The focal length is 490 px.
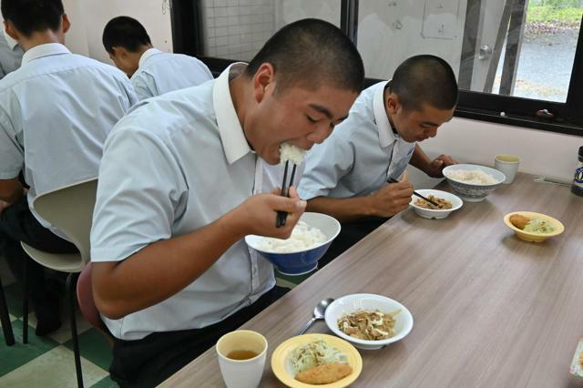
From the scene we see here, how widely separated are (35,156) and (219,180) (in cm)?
128

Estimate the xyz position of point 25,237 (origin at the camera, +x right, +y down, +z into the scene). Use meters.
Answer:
(-1.17, 0.19, 2.16)

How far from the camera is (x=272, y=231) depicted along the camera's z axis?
3.51 ft

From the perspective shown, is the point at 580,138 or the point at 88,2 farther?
the point at 88,2

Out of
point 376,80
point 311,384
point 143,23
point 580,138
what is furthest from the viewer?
point 143,23

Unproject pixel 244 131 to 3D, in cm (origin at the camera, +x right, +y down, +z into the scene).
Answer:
(-12, -16, 123)

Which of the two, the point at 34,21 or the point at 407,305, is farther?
the point at 34,21

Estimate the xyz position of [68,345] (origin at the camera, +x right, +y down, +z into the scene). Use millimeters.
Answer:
(-1048, 714, 2299)

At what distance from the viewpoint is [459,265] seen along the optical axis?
1.45 m

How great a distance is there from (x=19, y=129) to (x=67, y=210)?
0.58m

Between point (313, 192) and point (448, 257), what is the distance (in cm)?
62

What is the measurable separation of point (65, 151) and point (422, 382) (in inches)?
71.5

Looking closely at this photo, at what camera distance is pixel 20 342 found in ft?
7.63

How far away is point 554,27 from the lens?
2359 mm

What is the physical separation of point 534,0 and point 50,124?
2324 millimetres

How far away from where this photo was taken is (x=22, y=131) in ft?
6.86

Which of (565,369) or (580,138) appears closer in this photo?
(565,369)

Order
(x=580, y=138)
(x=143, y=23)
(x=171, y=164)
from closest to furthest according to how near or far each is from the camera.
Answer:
(x=171, y=164), (x=580, y=138), (x=143, y=23)

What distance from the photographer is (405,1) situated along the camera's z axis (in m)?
2.78

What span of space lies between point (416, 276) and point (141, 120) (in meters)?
0.85

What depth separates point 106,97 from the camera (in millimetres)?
2283

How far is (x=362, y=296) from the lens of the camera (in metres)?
1.21

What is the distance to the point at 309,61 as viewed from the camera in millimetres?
1118
